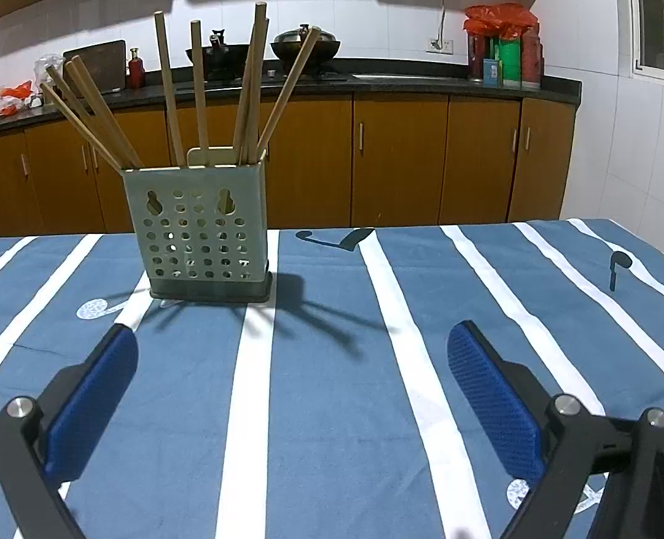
- Compare the depth of pixel (471, 342) and pixel (390, 317). Which is farther?
(A) pixel (390, 317)
(B) pixel (471, 342)
- (A) pixel (390, 317)
- Report the depth value at pixel (185, 52).
(A) 110.5 cm
(B) 161.2 cm
- (B) 161.2 cm
- How far is pixel (309, 333) located from pixel (471, 342)?
(A) 123.6 cm
(B) 72.0 cm
(C) 24.4 cm
(D) 41.9 cm
- (C) 24.4 cm
- Say which is more distant from the camera: pixel (518, 198) or pixel (123, 268).
(A) pixel (518, 198)
(B) pixel (123, 268)
- (A) pixel (518, 198)
